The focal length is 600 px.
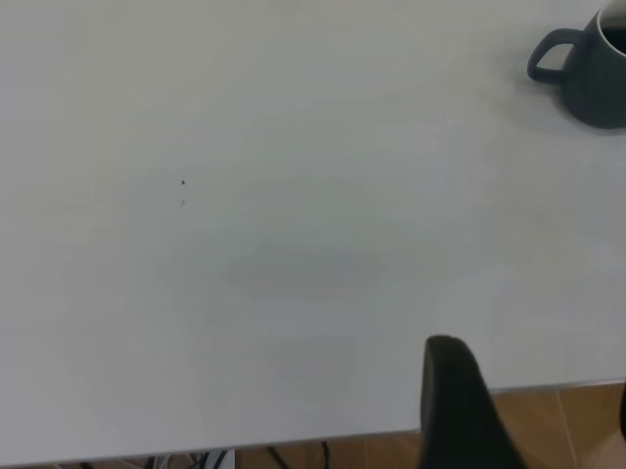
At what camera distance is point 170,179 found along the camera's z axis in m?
0.551

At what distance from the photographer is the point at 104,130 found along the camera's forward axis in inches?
22.72

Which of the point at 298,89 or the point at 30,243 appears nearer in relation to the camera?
the point at 30,243

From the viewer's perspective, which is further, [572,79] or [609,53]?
[572,79]

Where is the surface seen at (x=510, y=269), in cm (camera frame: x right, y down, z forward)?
(15.8, 2.3, 49.9)

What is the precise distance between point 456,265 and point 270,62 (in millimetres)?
279

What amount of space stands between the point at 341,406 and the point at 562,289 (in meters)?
0.203

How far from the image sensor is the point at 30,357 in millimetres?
484

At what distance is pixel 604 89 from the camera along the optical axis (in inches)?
20.28

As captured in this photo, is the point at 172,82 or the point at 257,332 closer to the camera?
the point at 257,332

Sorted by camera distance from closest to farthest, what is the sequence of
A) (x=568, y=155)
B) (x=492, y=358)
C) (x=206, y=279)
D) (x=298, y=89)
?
1. (x=492, y=358)
2. (x=206, y=279)
3. (x=568, y=155)
4. (x=298, y=89)

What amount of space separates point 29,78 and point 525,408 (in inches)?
57.56

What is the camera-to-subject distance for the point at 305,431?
0.450 metres

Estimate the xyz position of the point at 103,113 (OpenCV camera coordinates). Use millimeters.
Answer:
(-210, -124, 585)

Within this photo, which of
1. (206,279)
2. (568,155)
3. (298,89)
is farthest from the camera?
(298,89)

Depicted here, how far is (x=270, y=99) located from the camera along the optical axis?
0.586 m

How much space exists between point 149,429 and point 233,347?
86 mm

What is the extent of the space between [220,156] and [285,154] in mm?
60

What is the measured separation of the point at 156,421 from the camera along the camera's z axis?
18.06 inches

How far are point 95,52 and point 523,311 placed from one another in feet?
1.592

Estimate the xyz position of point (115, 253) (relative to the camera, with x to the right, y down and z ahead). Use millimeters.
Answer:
(-176, 10, 520)

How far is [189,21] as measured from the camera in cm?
63.3

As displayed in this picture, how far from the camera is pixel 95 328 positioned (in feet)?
1.615
